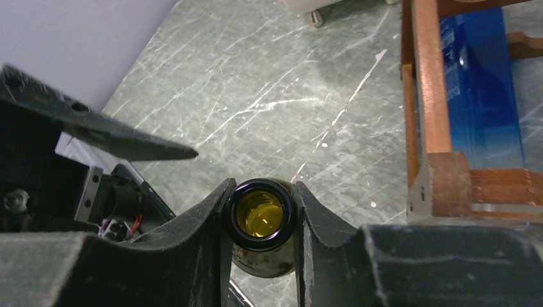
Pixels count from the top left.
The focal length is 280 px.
| more distant of the spot at pixel [271, 123] / the spot at pixel [417, 39] | The spot at pixel [271, 123] |
| Euclidean the spot at pixel [9, 229]–the spot at pixel [424, 25] | 11.0 inches |
| the spot at pixel [105, 63] depth | 25.0 inches |
| the spot at pixel [246, 275] camera depth | 16.7 inches |
| the spot at pixel [424, 25] depth estimate | 6.4 inches |
